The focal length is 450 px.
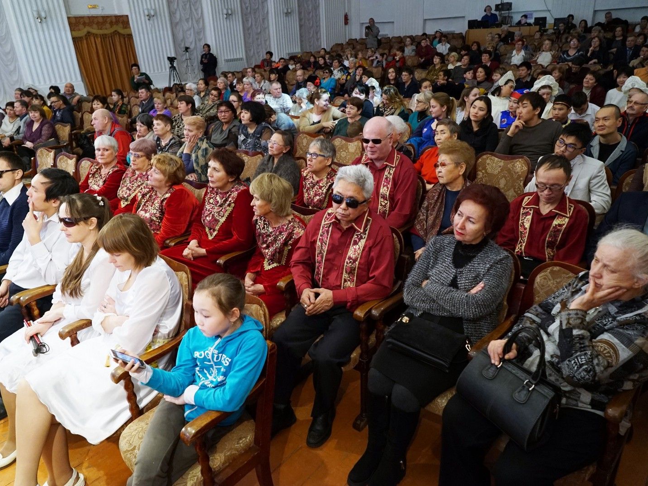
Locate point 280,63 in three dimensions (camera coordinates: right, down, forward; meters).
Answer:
(-1.15, -4.77, 11.93)

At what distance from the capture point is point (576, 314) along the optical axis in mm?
1609

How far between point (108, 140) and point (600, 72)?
6.62m

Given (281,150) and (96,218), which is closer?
(96,218)

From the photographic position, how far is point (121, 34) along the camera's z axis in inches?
455

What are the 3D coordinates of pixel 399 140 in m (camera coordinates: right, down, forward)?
(0.68, -0.92, 4.06)

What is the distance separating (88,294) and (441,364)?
1619mm

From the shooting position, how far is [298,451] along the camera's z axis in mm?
2119

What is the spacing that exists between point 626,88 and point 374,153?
15.2 ft

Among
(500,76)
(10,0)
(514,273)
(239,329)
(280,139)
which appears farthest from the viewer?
(10,0)

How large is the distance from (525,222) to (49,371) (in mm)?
2450

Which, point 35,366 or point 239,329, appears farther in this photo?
point 35,366

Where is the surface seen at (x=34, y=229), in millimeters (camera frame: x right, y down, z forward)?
(-1677, -76, 2553)

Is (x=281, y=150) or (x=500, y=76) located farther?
(x=500, y=76)

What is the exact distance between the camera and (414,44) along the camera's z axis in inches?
519

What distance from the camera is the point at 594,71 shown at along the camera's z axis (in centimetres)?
632

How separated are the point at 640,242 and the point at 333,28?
1672 cm

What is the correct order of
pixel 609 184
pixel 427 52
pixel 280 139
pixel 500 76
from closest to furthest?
pixel 609 184 < pixel 280 139 < pixel 500 76 < pixel 427 52

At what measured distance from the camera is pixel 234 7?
1332 centimetres

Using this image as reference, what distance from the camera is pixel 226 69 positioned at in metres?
13.5

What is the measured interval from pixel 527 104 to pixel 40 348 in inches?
149

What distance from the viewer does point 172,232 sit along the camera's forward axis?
3.23m

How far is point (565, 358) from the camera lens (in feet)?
5.14
